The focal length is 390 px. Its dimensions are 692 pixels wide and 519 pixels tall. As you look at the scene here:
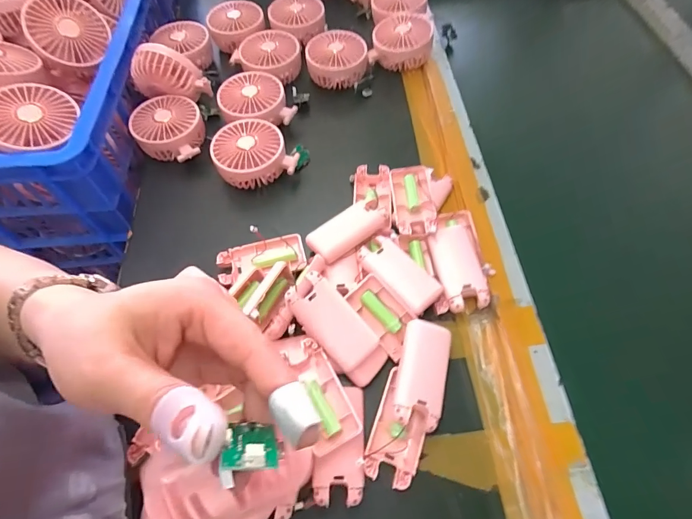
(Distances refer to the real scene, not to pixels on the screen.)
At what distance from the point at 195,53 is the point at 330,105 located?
21.1 centimetres

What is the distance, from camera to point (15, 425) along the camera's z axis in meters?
0.212

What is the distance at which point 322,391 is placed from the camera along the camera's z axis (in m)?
0.349

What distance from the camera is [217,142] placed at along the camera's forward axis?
468 mm

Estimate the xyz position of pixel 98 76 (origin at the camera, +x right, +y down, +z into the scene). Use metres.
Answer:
(-0.310, -0.229, 0.483)

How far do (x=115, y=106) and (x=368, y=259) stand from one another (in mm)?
366

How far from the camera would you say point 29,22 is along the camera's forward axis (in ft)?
1.466

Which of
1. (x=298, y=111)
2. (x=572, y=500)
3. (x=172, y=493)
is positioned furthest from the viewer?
(x=298, y=111)

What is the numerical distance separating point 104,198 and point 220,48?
332 mm

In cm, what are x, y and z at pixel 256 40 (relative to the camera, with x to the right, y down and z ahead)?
(-13.4, -32.8, 57.6)

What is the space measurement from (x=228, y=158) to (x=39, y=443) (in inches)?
12.88

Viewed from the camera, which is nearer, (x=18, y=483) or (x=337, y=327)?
(x=18, y=483)

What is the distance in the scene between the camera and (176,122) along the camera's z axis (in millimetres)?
498

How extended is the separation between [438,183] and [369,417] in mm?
279

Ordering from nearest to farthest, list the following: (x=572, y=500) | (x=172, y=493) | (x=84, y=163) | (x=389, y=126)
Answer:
(x=172, y=493) < (x=572, y=500) < (x=84, y=163) < (x=389, y=126)

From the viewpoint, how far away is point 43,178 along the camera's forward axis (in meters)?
0.405

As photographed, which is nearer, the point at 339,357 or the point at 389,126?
the point at 339,357

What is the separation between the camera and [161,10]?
2.202 ft

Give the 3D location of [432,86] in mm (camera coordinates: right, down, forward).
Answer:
(123, -247, 550)

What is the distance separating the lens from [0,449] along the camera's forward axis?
0.200 metres

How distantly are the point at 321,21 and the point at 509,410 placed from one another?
0.595 m

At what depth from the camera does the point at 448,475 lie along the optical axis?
34.1cm

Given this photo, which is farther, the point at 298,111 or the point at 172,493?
the point at 298,111
